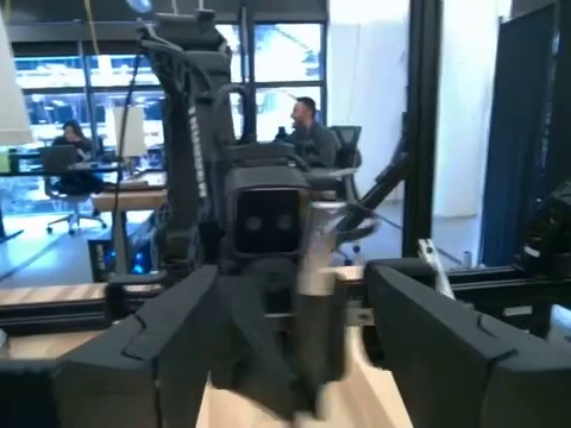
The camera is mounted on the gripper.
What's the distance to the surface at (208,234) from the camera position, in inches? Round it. 9in
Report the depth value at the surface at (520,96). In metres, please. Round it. 2.43m
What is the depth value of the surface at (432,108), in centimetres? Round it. 56cm
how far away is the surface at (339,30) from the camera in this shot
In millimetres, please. 3699mm
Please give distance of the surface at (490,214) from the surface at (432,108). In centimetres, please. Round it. 255cm
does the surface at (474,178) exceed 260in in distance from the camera No
